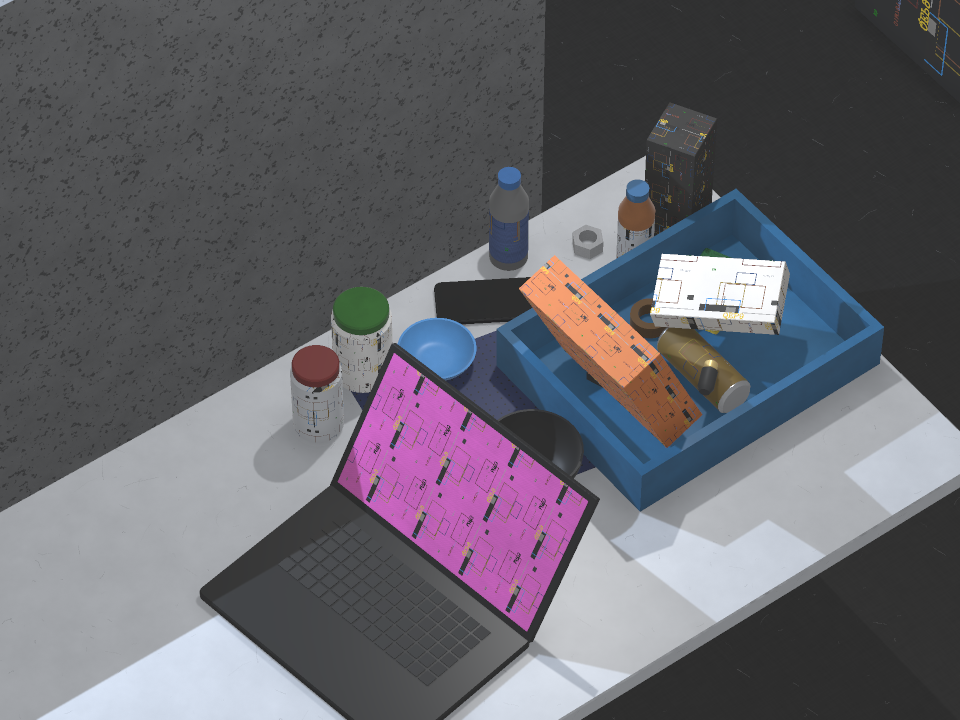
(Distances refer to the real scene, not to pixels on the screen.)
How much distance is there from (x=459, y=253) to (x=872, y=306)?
734 millimetres

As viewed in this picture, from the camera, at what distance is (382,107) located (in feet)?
18.319

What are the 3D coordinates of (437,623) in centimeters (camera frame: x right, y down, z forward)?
(-5.3, 32.6, 500.5)

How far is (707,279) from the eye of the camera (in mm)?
5226

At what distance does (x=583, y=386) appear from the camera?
525.3 cm

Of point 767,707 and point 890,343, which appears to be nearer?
point 767,707

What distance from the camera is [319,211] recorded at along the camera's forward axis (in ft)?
18.546

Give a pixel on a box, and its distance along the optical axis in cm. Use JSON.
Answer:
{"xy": [720, 294], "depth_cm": 521.1}

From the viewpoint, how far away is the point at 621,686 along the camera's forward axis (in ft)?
16.308

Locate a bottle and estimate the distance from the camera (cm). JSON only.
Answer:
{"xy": [635, 217], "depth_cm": 529.7}

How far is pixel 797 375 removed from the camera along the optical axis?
5172 mm

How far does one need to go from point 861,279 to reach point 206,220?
50.03 inches

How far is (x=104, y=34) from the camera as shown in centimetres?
511.4

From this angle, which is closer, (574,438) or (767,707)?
(574,438)

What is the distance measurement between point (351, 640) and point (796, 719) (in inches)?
40.65

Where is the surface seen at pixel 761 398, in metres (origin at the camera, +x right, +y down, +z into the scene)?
(0.358, 0.049, 5.148)

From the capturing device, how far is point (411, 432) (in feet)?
16.576

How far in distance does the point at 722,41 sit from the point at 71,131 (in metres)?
1.733
